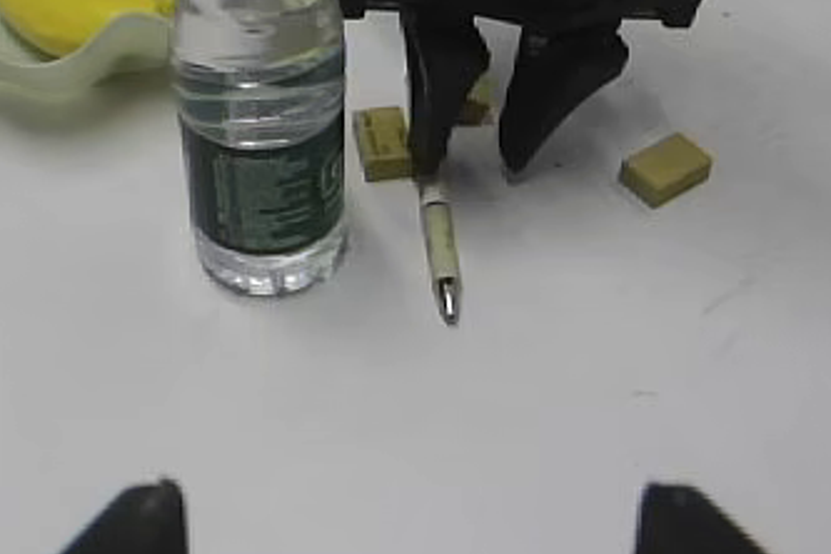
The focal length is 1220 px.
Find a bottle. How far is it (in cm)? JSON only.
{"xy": [260, 43], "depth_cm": 37.3}
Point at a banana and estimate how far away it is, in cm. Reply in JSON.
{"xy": [56, 11], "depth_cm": 52.2}
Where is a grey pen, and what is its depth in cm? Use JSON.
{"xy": [432, 198], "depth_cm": 49.1}
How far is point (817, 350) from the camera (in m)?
0.445
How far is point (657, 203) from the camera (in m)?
0.492
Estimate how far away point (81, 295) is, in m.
0.454
